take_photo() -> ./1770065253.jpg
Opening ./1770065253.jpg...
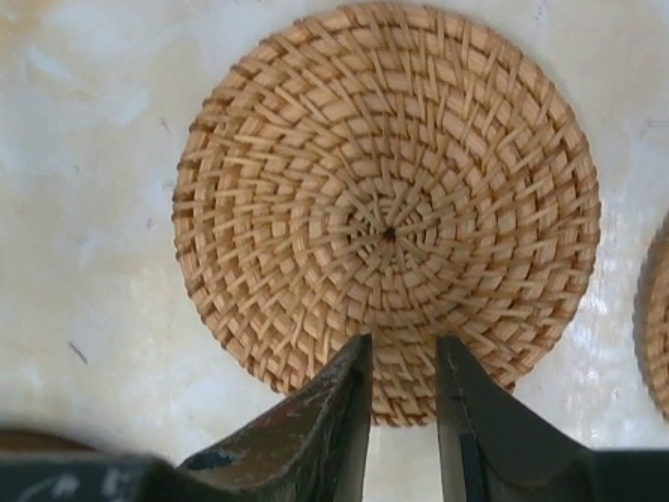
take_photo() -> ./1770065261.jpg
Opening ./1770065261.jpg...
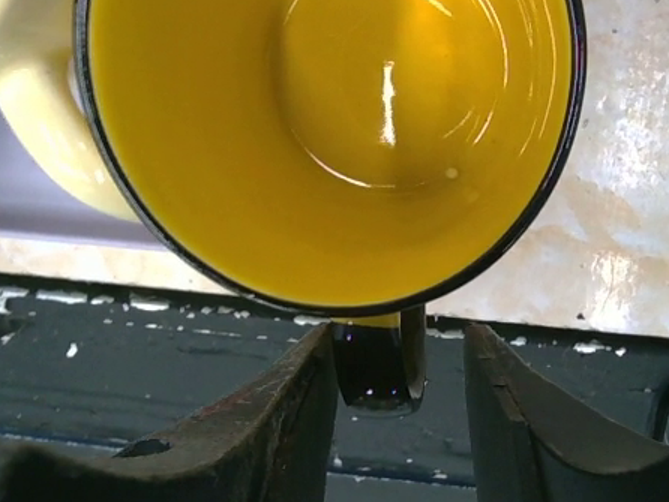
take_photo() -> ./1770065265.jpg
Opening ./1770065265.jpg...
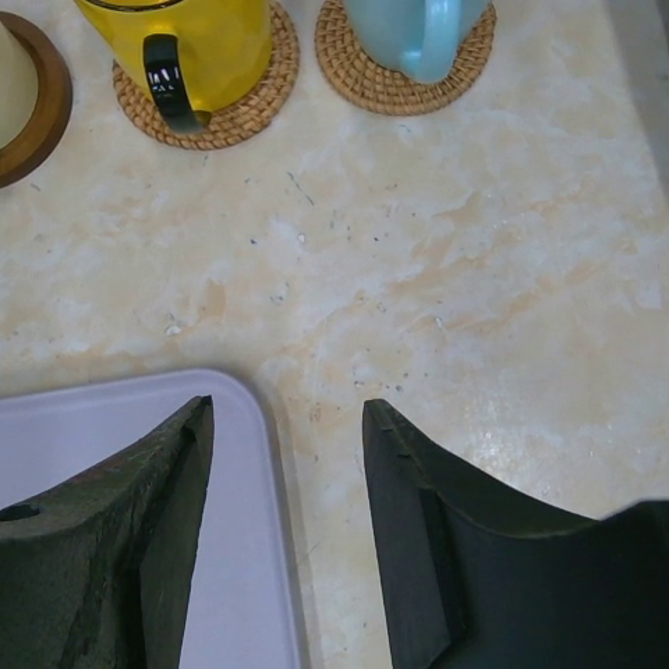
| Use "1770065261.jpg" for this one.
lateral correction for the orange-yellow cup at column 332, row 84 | left |
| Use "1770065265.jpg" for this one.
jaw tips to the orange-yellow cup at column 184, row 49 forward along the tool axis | 171 millimeters |
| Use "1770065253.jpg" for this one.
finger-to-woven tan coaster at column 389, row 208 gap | 34 millimeters |
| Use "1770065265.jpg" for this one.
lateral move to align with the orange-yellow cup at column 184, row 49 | left: 48 millimeters |
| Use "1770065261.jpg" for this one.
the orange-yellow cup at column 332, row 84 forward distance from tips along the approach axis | 69 millimeters |
